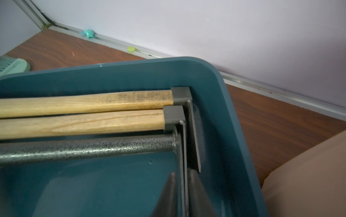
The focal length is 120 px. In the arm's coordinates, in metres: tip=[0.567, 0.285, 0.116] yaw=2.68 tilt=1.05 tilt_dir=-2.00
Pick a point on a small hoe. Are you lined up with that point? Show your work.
Small hoe: pixel (84, 148)
Spot straight below the gripper: (186, 186)
Error right in the picture ~ -0.121 m
Error up in the picture ~ 0.032 m
Picture right, in the arm's axes = (cos(yaw), sin(yaw)) = (cos(2.68), sin(2.68)) = (-0.895, 0.445)
Picture up, in the arm's axes = (-sin(yaw), cos(yaw)) = (-0.445, -0.895)
Move = error right * picture right + error up * picture up = -0.121 * (-0.895, 0.445) + 0.032 * (-0.445, -0.895) = (0.094, -0.082) m
Goal = tip + move = (0.567, 0.285) + (0.094, -0.082) = (0.661, 0.203) m
Length of the move = sqrt(0.094**2 + (-0.082)**2) = 0.125 m
Lined up (within 0.02 m)? 0.125 >= 0.02, so no
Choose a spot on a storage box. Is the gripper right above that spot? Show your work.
Storage box: pixel (131, 75)
Spot straight below the gripper: (186, 186)
Error right in the picture ~ -0.082 m
Error up in the picture ~ 0.136 m
Picture right, in the arm's axes = (cos(yaw), sin(yaw)) = (cos(2.68), sin(2.68)) = (-0.895, 0.445)
Picture up, in the arm's axes = (-sin(yaw), cos(yaw)) = (-0.445, -0.895)
Move = error right * picture right + error up * picture up = -0.082 * (-0.895, 0.445) + 0.136 * (-0.445, -0.895) = (0.013, -0.158) m
Goal = tip + move = (0.567, 0.285) + (0.013, -0.158) = (0.580, 0.127) m
Length of the move = sqrt(0.013**2 + (-0.158)**2) = 0.159 m
Lined up (within 0.02 m)? 0.159 >= 0.02, so no
